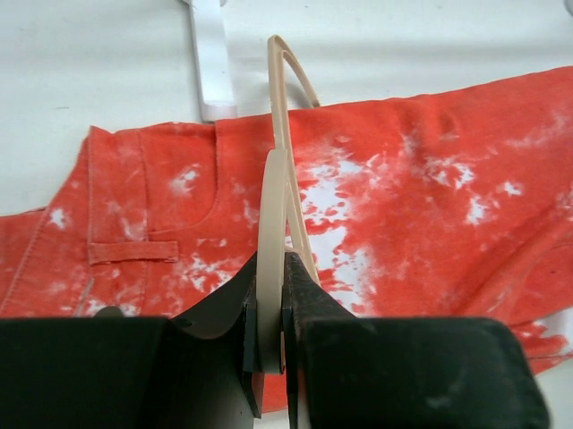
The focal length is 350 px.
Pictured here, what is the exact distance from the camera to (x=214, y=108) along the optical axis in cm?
31.8

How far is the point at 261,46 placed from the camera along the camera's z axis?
1.228ft

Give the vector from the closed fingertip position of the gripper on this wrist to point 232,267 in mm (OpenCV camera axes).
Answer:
(-36, 19, 109)

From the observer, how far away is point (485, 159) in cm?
31.6

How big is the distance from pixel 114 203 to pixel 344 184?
18.2cm

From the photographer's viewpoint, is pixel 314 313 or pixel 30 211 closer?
pixel 314 313

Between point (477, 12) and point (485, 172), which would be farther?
point (477, 12)

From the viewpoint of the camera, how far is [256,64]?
1.191 feet

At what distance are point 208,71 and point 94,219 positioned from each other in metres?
0.173

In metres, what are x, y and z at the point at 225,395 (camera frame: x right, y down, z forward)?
(-0.011, 0.031, 0.062)

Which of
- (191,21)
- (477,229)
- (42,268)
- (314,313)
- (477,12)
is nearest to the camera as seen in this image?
(314,313)

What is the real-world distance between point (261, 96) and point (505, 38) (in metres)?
0.330

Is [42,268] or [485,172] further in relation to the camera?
[485,172]

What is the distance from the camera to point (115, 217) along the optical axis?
258 mm

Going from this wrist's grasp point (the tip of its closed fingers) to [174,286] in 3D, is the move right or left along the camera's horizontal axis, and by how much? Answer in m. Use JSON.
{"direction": "left", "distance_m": 0.077}

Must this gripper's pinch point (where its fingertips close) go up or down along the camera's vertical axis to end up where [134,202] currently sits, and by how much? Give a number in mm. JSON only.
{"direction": "up", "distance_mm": 29}

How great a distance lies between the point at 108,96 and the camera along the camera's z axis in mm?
325

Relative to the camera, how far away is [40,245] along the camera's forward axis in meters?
0.252

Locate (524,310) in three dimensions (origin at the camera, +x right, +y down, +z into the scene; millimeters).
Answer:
(192, 74, 282)

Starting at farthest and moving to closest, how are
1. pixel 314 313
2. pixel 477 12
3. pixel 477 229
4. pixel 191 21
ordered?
pixel 477 12 → pixel 191 21 → pixel 477 229 → pixel 314 313

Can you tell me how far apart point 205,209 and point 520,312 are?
0.875 ft

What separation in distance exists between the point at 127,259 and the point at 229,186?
9.3 cm

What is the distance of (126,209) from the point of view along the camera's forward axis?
0.261 metres

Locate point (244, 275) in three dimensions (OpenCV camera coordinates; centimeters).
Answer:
(-1.4, 1.8, 11.2)

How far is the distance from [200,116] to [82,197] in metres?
0.129

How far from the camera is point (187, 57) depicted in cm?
35.3

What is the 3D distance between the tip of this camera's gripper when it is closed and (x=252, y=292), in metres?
0.053
